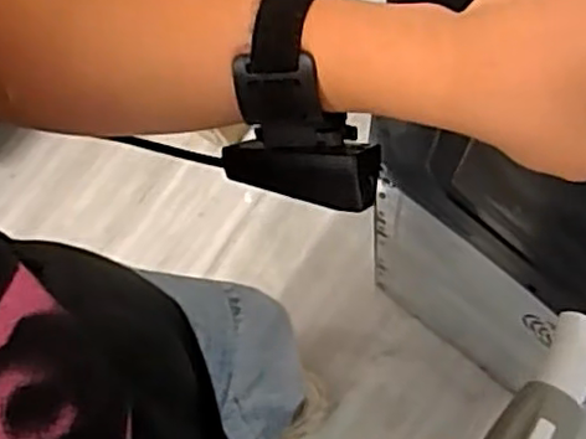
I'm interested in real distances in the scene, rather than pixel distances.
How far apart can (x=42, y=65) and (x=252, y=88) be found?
85 millimetres

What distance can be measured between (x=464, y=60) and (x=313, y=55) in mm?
62

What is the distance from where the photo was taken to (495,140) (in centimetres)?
31.4

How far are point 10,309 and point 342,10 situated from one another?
0.17 meters

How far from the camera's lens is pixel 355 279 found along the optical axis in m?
1.34

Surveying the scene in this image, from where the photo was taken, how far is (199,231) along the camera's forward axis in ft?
4.61

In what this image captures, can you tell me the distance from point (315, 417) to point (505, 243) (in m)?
0.78

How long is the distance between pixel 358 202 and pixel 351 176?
14mm

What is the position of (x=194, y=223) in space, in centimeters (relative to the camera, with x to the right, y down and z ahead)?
(-16.8, 0.9, 140.5)

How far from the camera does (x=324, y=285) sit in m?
1.35

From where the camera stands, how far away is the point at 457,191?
0.54m

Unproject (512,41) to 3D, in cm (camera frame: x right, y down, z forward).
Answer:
(8.4, -6.8, 29.4)

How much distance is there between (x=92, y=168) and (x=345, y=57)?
1166 mm

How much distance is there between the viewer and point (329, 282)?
134.8 cm

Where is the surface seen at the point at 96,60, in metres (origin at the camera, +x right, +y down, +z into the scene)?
(-0.079, -0.064, 0.333)

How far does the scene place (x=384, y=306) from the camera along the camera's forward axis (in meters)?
1.32

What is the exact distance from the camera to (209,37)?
0.33m

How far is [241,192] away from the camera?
1414mm
